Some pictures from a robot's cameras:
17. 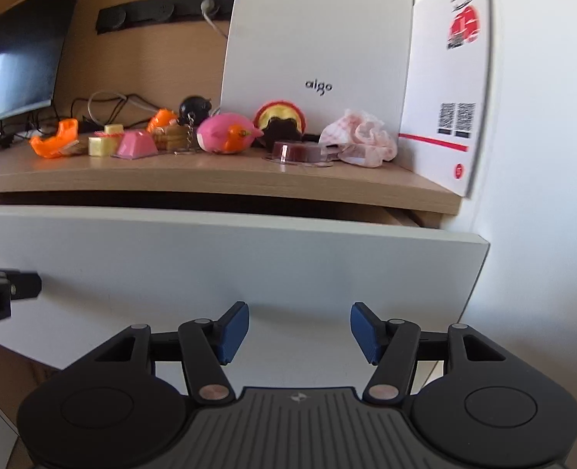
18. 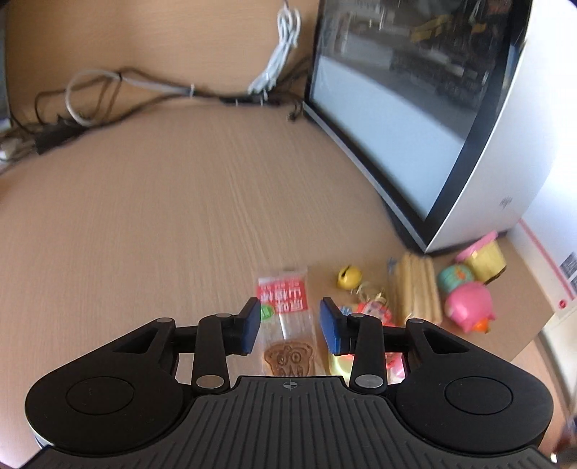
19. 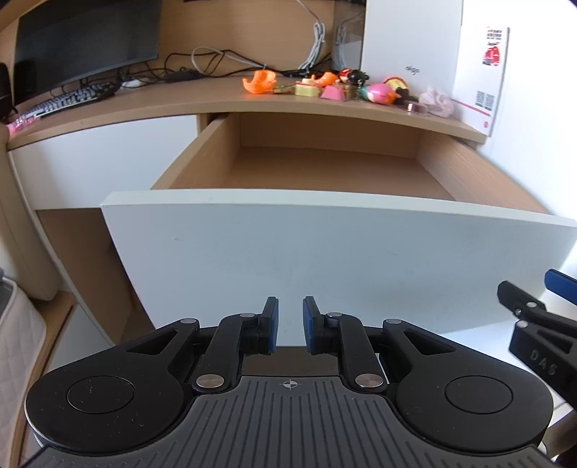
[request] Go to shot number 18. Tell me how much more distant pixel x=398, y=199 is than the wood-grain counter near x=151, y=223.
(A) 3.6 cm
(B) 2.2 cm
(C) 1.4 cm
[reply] (A) 3.6 cm
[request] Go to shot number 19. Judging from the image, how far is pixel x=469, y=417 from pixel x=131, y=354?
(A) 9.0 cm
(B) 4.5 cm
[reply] (A) 9.0 cm
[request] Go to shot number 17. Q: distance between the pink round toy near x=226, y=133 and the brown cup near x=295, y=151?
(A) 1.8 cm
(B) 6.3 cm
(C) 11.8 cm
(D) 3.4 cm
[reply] (B) 6.3 cm
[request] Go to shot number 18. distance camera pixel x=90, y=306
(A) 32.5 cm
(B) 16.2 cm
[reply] (B) 16.2 cm
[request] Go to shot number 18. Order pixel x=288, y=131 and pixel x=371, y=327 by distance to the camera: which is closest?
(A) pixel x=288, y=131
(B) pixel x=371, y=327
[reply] (B) pixel x=371, y=327
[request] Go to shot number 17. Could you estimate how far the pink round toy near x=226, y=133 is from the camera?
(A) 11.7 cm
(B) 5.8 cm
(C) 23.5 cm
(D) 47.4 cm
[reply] (C) 23.5 cm
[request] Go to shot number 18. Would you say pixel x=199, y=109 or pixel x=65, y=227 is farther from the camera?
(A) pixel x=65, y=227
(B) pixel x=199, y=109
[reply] (B) pixel x=199, y=109
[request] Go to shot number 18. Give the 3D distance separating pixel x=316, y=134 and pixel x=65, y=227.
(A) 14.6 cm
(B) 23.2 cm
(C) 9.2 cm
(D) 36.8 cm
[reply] (D) 36.8 cm
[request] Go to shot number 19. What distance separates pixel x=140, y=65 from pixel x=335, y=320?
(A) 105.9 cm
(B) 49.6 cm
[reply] (A) 105.9 cm
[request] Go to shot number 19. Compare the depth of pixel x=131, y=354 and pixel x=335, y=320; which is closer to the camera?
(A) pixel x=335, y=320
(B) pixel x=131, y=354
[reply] (B) pixel x=131, y=354
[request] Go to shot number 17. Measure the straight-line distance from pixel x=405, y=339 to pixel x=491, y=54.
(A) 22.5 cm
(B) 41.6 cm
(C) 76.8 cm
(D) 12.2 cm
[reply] (A) 22.5 cm
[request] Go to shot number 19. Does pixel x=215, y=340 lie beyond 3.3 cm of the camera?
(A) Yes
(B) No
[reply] (A) Yes
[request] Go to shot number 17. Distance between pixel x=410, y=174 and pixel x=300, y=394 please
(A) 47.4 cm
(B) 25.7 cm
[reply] (B) 25.7 cm
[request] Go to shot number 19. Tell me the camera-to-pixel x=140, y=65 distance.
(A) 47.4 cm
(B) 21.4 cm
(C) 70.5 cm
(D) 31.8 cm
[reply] (C) 70.5 cm
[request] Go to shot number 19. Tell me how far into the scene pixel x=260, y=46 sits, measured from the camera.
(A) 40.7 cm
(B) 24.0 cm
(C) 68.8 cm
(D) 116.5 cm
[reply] (C) 68.8 cm
